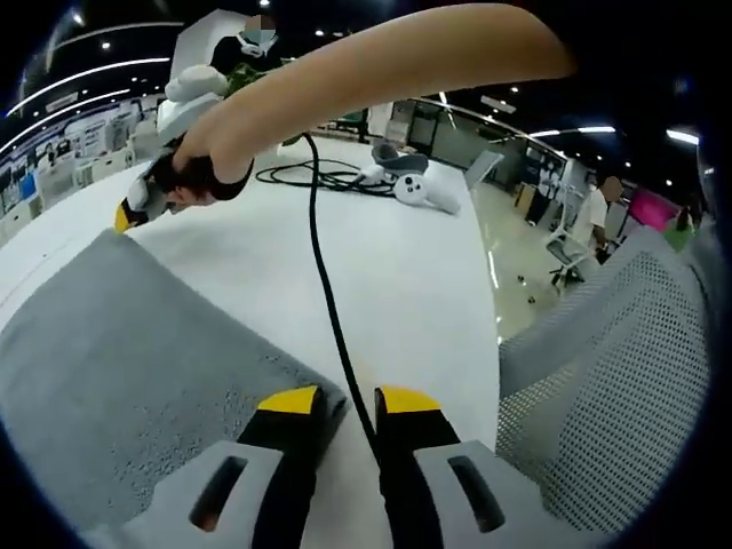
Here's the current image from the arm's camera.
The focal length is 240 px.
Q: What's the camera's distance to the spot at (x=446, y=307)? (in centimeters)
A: The spot at (x=446, y=307) sits about 21.3 centimeters away.
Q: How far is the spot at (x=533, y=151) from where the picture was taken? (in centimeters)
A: That's 421.2 centimeters.
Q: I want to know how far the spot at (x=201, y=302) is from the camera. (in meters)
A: Approximately 0.161 meters.
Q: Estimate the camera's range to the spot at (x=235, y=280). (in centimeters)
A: The depth is 19.0 centimeters.
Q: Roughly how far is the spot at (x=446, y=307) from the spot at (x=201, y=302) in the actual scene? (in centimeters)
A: It comes to 21.0 centimeters.
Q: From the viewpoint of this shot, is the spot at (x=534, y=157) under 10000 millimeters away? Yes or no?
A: Yes.
